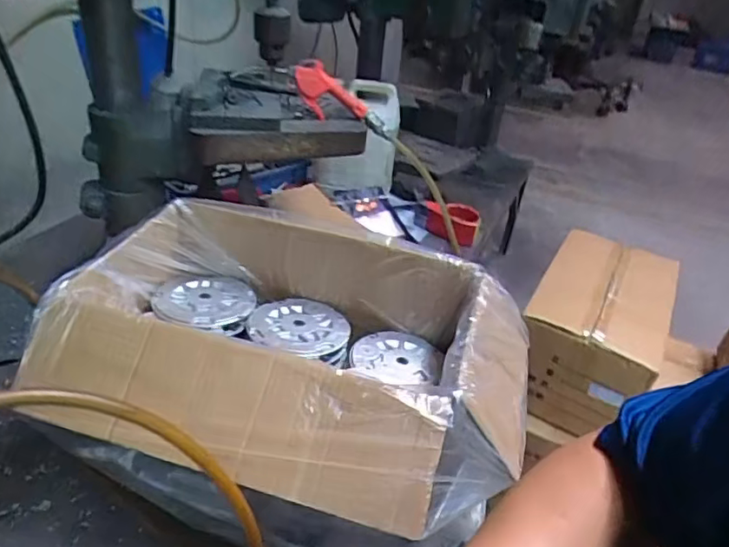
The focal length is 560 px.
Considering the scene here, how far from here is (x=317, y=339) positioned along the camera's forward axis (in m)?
0.737

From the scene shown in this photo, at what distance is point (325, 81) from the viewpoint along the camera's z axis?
0.822 m

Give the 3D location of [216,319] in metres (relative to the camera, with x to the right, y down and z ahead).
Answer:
(-0.198, 0.061, 0.744)

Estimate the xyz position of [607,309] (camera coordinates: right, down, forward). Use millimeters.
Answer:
(449, 67, 1032)

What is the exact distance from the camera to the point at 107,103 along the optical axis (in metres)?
0.854

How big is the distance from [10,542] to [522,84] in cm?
179.5

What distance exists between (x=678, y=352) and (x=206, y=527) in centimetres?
111.6

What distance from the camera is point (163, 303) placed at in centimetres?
75.6

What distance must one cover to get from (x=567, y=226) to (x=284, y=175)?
1.880 metres

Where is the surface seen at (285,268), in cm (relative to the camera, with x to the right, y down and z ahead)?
(-11.3, -0.7, 80.1)

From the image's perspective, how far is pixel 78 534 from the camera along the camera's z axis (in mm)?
601

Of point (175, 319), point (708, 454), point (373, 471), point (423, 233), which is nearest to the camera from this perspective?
point (708, 454)

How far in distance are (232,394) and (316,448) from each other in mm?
98

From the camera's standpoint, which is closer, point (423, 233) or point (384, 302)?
point (384, 302)

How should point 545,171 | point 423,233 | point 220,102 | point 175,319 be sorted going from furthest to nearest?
point 545,171, point 423,233, point 220,102, point 175,319

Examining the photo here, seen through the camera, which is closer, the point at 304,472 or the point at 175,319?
the point at 304,472

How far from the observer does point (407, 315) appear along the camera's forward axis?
2.564ft

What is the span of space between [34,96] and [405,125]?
95.7 cm

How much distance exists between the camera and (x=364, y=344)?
0.754 meters

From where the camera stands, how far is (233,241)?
79.7cm

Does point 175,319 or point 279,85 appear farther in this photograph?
point 279,85

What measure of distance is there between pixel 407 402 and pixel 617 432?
19.2 cm

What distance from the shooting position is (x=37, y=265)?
0.996m
